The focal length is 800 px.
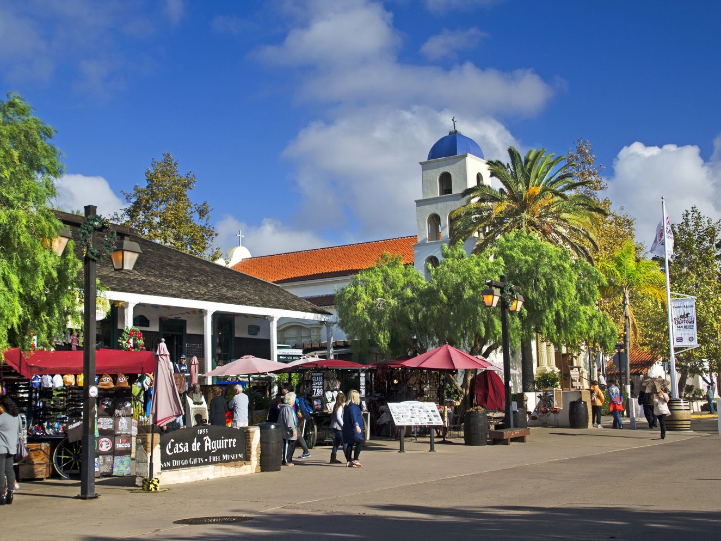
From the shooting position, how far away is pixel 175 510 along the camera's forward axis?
10.7 m

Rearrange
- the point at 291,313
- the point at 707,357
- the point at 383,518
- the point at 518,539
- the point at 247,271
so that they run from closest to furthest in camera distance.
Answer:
the point at 518,539, the point at 383,518, the point at 291,313, the point at 707,357, the point at 247,271

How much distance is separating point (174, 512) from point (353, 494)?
8.90 ft

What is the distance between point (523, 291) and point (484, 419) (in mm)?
9333

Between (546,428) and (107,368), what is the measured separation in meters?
17.5

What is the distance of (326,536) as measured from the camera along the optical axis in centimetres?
834

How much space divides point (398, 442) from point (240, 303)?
8.77m

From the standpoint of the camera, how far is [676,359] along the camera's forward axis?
41380mm

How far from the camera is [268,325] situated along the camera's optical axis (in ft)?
111

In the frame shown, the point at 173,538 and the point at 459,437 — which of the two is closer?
the point at 173,538

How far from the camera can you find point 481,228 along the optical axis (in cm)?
3619

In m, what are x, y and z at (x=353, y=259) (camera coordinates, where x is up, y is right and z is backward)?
(0.75, -0.47, -53.53)

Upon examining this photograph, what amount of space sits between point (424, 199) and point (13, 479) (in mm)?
37064

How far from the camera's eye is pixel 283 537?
8.41 metres

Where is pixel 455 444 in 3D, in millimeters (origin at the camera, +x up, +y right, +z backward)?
(-4699, 2559, -21516)

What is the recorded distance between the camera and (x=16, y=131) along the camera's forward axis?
48.2 ft

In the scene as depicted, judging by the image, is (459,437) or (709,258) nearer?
(459,437)

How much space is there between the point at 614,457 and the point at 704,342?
23.9 m

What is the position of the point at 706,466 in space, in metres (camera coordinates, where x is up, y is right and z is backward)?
(-3.65, 6.45, -14.86)

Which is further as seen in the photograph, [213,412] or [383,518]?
[213,412]

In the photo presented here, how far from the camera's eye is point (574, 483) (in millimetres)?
12532

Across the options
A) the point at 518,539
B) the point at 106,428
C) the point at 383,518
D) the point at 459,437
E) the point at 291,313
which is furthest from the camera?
the point at 291,313

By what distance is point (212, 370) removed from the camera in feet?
88.3
